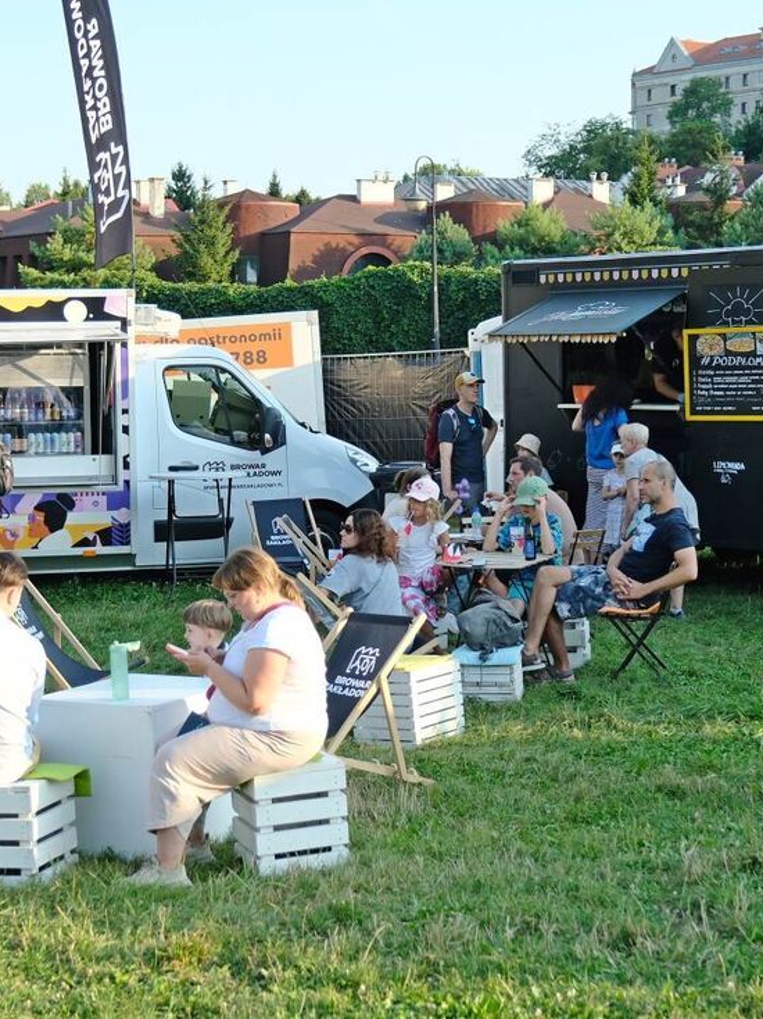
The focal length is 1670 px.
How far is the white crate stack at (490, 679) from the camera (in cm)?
891.4
